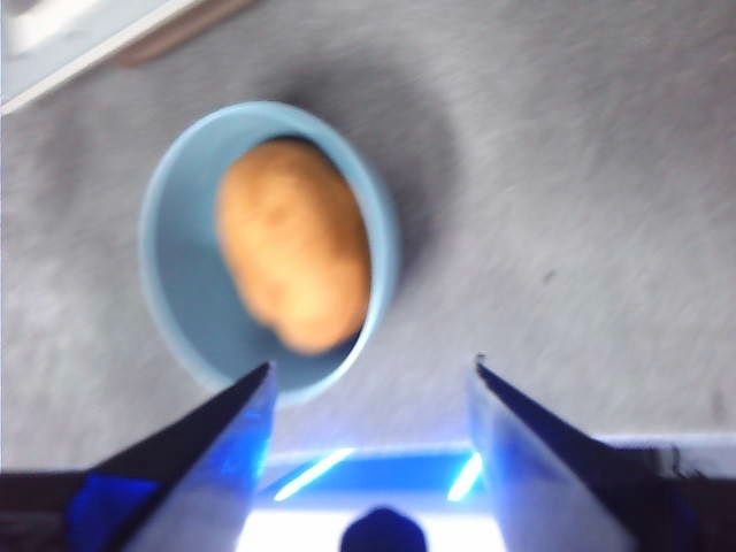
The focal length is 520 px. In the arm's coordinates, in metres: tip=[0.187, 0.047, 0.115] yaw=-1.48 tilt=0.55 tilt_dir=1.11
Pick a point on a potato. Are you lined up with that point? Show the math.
Potato: at (290, 221)
Going straight down, the gripper lands at: (486, 314)
Error right in the picture ~ -0.062 m
Error up in the picture ~ 0.039 m
Picture right, in the arm's axes = (cos(yaw), sin(yaw)) = (cos(-1.48), sin(-1.48)) = (0.091, -0.996)
Picture up, in the arm's axes = (-sin(yaw), cos(yaw)) = (0.996, 0.091)
Move = error right * picture right + error up * picture up = -0.062 * (0.091, -0.996) + 0.039 * (0.996, 0.091) = (0.033, 0.065) m
Goal = tip + move = (0.187, 0.047) + (0.033, 0.065) = (0.220, 0.112) m
Distance to move = sqrt(0.033**2 + 0.065**2) = 0.073 m
Lined up (within 0.02 m)? 0.073 >= 0.02, so no
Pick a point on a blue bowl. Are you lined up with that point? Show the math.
Blue bowl: at (208, 328)
Going straight down, the gripper lands at: (486, 314)
Error right in the picture ~ -0.121 m
Error up in the picture ~ -0.011 m
Picture right, in the arm's axes = (cos(yaw), sin(yaw)) = (cos(-1.48), sin(-1.48)) = (0.091, -0.996)
Picture up, in the arm's axes = (-sin(yaw), cos(yaw)) = (0.996, 0.091)
Move = error right * picture right + error up * picture up = -0.121 * (0.091, -0.996) + (-0.011) * (0.996, 0.091) = (-0.022, 0.120) m
Goal = tip + move = (0.187, 0.047) + (-0.022, 0.120) = (0.165, 0.167) m
Distance to move = sqrt((-0.022)**2 + 0.120**2) = 0.122 m
Lined up (within 0.02 m)? 0.122 >= 0.02, so no
